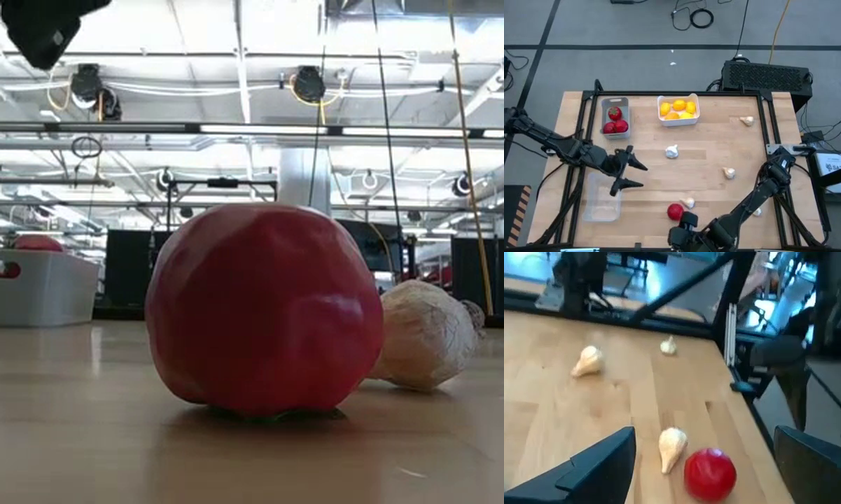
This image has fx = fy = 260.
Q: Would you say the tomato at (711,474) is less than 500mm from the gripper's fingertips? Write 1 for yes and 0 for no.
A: 1
